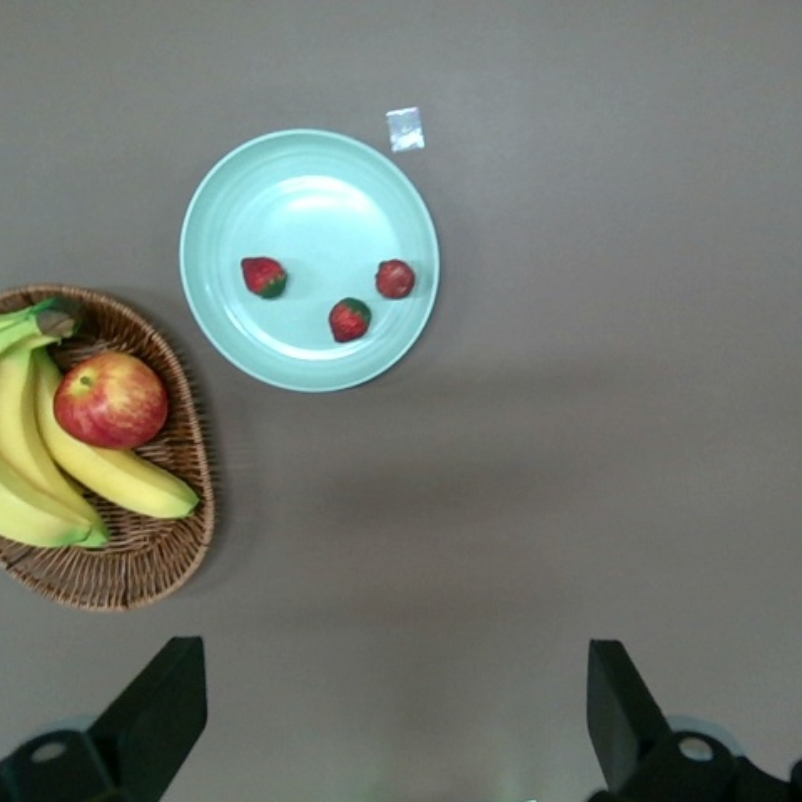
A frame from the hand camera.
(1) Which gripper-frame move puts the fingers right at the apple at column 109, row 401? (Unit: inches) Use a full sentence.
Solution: The apple at column 109, row 401 is 9.2 in to the left, 1.6 in up and 12.3 in forward.
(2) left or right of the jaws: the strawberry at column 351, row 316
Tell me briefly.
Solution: Left, no doubt.
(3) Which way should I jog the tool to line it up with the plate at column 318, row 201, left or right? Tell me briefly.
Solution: Going by the photo, left.
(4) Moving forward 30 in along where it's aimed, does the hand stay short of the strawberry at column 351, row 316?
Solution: No
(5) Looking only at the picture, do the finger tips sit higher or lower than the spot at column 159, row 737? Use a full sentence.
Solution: In the picture, the finger tips appear higher than the spot at column 159, row 737.
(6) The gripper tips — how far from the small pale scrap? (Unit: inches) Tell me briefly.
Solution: Close to 17.1 in.
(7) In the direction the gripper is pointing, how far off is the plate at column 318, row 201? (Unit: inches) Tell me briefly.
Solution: 14.2 in.
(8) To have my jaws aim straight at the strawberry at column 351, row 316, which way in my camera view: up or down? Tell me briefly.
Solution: Up, in its own frame.
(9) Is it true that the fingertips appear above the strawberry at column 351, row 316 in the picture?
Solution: No.
